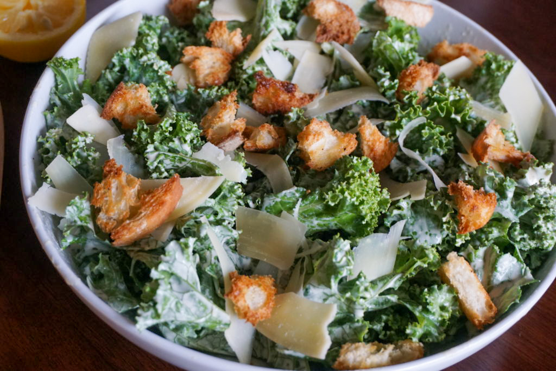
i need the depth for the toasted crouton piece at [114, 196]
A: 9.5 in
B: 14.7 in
B: 14.7 in

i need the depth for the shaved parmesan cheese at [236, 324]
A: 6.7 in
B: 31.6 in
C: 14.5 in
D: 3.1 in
C: 14.5 in

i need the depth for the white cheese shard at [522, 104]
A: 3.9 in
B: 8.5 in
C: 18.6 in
C: 18.6 in

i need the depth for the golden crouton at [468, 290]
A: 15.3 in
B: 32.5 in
A: 15.3 in

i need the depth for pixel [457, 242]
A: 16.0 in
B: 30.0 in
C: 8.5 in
A: 16.0 in

